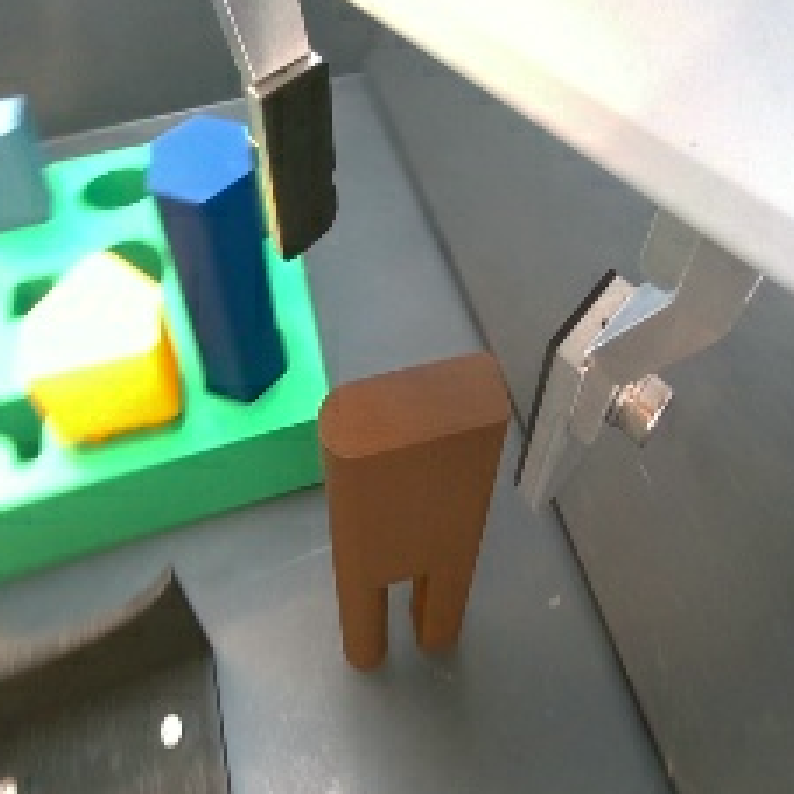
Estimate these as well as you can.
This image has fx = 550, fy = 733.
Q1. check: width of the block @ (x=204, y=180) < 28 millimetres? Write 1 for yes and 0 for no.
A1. 0

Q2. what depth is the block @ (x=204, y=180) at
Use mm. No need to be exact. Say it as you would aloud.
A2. Two hundred thirty-three millimetres.

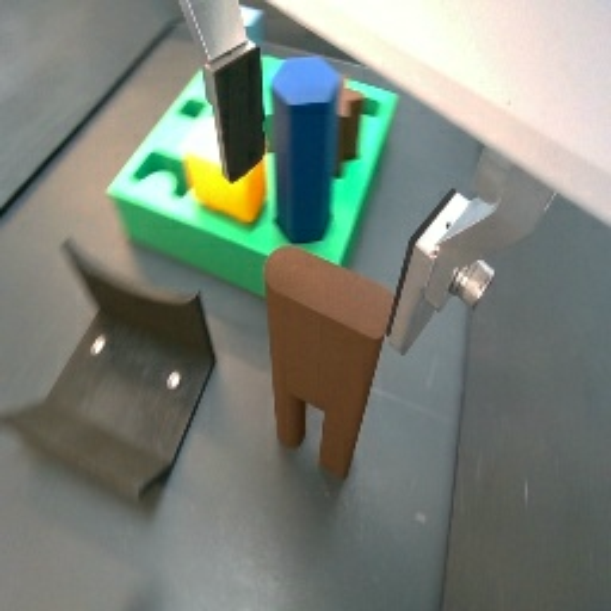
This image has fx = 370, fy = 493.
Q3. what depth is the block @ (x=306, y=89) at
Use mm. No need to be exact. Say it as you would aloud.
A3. Two hundred fifty-three millimetres.

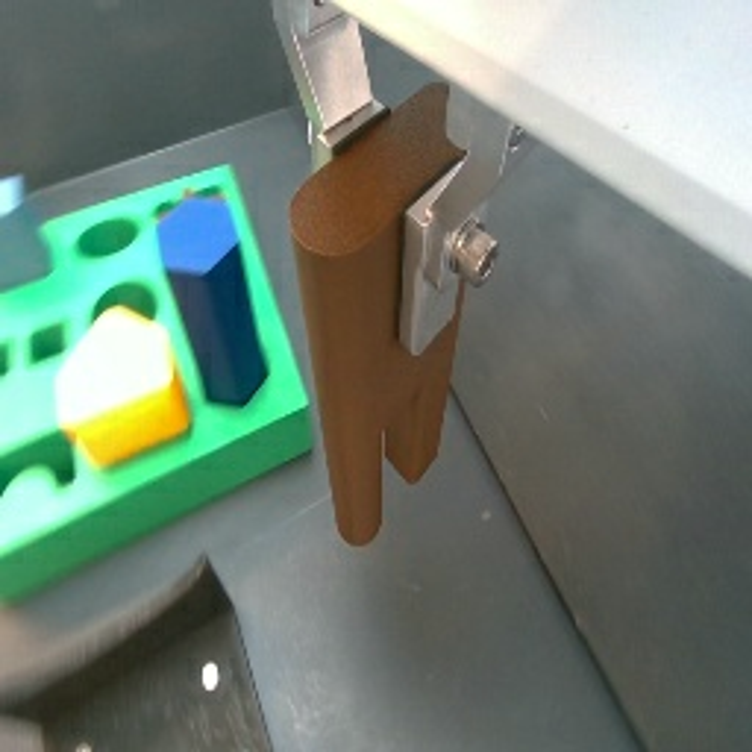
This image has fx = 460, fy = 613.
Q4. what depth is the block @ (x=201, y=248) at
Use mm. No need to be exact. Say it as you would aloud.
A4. Two hundred fifty-four millimetres.

